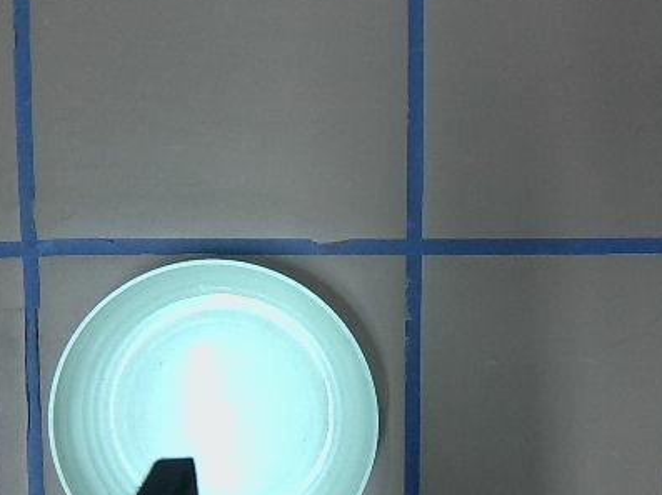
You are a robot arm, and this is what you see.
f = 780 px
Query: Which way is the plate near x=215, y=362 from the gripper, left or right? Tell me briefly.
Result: I'd say left.
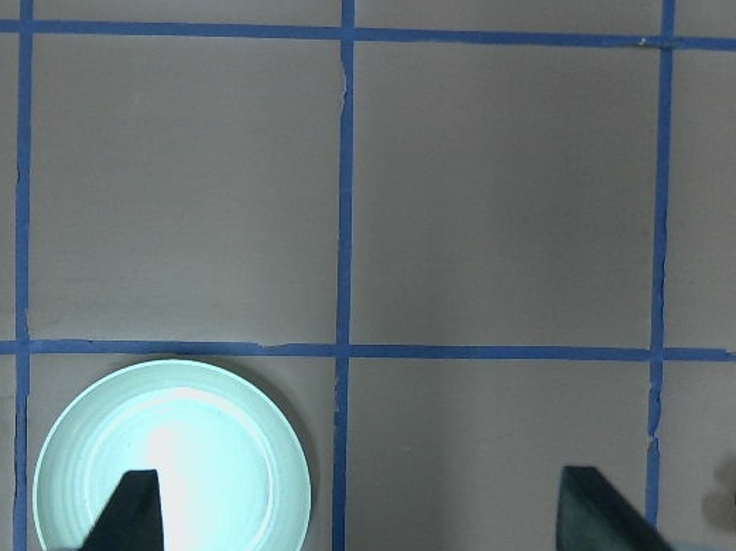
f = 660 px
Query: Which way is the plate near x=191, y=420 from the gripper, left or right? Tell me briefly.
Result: I'd say left.
